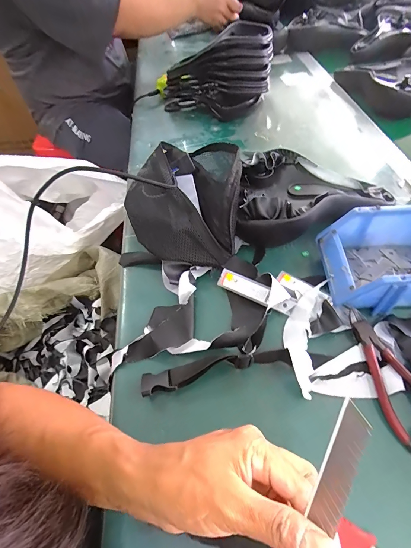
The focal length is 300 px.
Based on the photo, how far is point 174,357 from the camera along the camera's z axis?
14.23 inches

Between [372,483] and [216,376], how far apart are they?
17.9 centimetres

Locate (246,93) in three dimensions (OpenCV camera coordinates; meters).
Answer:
(0.100, -0.444, 0.728)

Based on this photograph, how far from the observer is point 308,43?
963 mm

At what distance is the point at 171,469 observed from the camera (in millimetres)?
183

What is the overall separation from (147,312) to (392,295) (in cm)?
31.2

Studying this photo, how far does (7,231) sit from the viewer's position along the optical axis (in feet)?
3.462

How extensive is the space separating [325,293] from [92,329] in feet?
2.167

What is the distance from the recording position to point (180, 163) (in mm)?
515

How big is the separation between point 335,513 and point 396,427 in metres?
0.186

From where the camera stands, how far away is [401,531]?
0.259 meters

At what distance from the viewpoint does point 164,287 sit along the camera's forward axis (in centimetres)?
42.9

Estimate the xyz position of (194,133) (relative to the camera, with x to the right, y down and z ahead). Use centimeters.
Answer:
(-2.5, -33.6, 71.1)

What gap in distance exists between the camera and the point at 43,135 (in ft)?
3.938

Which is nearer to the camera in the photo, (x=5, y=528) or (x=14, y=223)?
(x=5, y=528)

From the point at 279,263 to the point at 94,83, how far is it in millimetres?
935

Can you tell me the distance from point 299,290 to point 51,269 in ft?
2.522

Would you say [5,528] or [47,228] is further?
[47,228]

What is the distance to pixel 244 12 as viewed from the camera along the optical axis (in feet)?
3.021

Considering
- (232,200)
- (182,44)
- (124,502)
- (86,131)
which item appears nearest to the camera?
(124,502)

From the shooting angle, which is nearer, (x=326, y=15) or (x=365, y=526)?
(x=365, y=526)

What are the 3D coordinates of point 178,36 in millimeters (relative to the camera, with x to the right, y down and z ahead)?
(-102, -906, 1131)

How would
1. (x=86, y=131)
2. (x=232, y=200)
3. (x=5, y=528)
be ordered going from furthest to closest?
1. (x=86, y=131)
2. (x=232, y=200)
3. (x=5, y=528)
